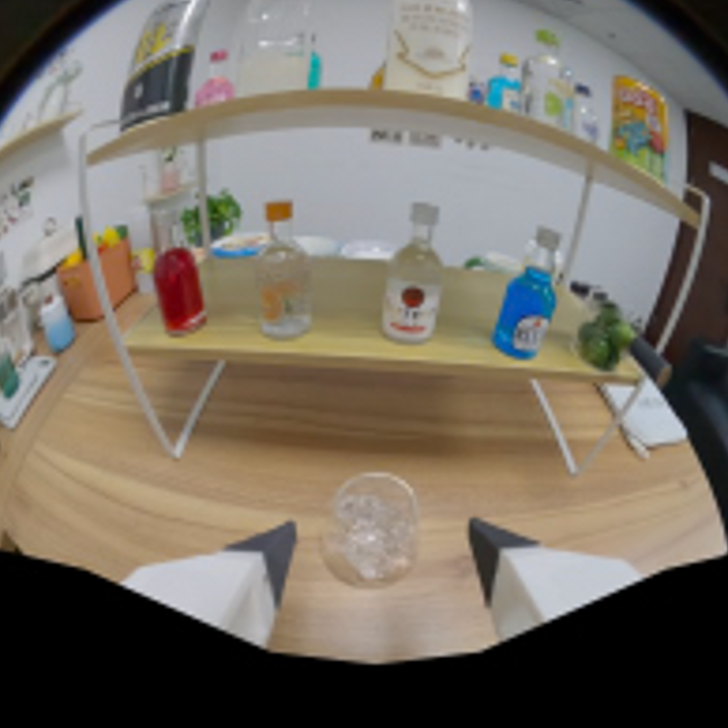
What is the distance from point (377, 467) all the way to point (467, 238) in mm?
1942

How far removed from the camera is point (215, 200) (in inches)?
46.39

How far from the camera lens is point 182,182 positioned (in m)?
1.16

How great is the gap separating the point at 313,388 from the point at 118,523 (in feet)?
1.01

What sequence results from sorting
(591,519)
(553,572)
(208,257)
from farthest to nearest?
(208,257) > (591,519) > (553,572)

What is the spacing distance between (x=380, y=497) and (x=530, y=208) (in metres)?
2.15

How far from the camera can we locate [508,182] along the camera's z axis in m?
1.66

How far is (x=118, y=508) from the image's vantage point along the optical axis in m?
0.26

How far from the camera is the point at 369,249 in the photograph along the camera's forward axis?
0.64 metres

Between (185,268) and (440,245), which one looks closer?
(185,268)

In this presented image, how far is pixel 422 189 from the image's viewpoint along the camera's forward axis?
175.3cm

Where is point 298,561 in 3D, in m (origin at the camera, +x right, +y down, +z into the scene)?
(-0.060, 0.175, 0.250)

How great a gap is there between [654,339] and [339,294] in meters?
3.20

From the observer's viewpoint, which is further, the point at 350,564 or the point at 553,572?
the point at 350,564

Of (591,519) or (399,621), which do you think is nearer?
(399,621)

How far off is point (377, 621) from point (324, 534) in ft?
0.30

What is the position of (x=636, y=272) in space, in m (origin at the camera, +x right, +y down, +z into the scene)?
(2.211, -0.773, 1.891)

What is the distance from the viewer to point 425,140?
1560 mm

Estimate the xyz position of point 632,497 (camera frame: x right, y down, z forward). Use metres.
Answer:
(0.346, 0.172, 0.287)

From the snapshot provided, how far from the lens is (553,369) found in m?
0.23

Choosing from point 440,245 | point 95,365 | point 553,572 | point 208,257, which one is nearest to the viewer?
point 553,572

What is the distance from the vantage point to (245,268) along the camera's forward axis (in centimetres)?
34.9

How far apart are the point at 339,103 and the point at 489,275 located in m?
0.30
